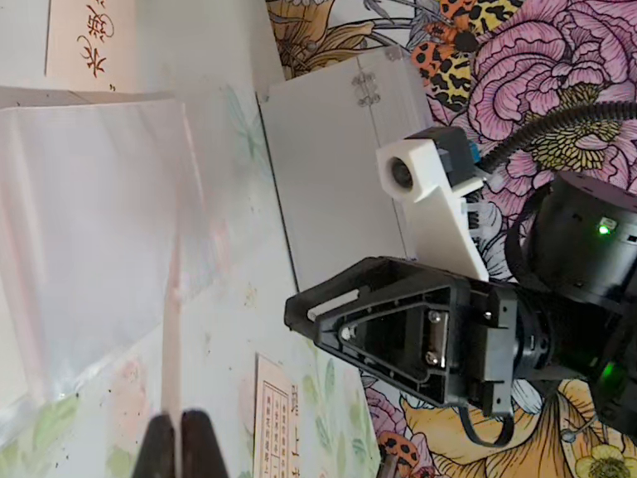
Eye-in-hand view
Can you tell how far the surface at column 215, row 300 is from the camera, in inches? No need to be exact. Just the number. 18
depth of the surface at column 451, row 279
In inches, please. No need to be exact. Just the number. 14
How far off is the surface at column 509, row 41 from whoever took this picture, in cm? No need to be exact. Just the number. 70
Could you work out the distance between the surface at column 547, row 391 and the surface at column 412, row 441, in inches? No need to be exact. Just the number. 7
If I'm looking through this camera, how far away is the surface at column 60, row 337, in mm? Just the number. 272
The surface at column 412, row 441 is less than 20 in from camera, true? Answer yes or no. no
